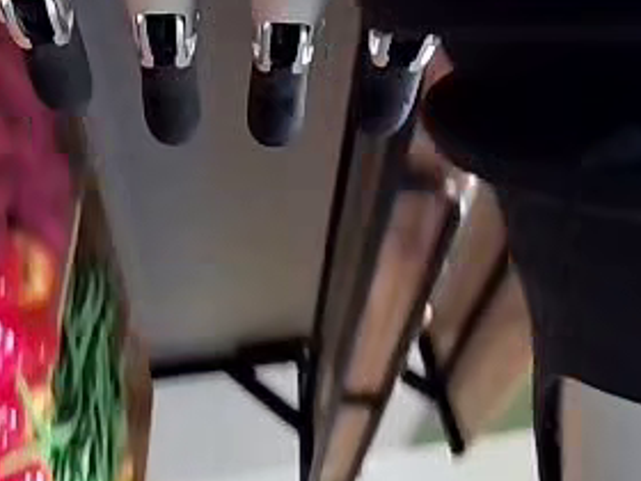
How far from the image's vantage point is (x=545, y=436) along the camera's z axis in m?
0.10

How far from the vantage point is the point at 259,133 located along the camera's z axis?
0.19m

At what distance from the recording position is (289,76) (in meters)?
0.17

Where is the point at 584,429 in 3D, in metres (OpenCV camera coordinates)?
(0.031, 0.023, 0.083)

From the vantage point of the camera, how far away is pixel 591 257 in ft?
0.22

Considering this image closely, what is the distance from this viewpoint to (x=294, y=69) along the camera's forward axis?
168 millimetres

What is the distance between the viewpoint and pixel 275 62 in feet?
0.54

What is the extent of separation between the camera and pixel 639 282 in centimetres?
6.5

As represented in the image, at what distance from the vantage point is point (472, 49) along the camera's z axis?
0.06 meters

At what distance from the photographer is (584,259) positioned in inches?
2.64
